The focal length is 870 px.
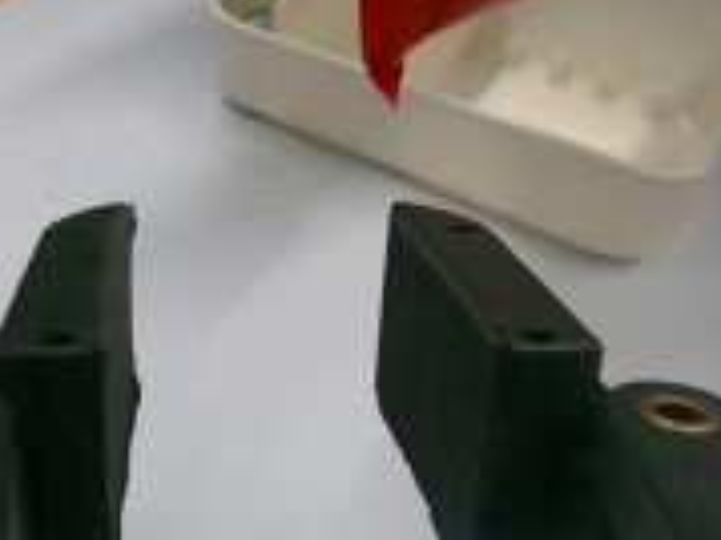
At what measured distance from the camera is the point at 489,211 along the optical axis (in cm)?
39.8

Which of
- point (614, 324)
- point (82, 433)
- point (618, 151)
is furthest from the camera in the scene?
point (618, 151)

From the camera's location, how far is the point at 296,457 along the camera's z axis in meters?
0.29

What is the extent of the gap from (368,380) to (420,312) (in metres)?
0.22

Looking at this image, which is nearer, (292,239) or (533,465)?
(533,465)

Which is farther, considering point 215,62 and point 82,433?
point 215,62

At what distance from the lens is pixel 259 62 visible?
39.7cm

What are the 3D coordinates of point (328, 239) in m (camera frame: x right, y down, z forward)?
(-0.015, -0.012, 0.370)

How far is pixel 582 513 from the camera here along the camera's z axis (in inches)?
3.23

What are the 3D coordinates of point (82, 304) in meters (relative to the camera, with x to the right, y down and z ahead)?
(-0.028, 0.003, 0.085)

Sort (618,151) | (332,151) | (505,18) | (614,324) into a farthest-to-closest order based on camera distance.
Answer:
(505,18) → (618,151) → (332,151) → (614,324)

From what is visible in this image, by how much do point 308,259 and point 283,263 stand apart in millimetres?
10

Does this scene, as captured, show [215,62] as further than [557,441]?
Yes

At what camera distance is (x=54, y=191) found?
36.4 centimetres

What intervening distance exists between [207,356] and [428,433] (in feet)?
0.73

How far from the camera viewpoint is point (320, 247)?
36.6cm

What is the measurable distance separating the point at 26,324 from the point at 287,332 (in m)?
0.25

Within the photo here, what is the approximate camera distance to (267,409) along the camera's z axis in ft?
0.98

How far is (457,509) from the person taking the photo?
0.297ft

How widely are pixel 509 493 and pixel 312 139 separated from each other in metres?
0.35

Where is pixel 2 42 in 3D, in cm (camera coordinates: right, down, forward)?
(-19.1, -12.2, 44.6)

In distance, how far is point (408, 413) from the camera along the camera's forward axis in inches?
4.11

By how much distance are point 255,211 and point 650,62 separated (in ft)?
0.72
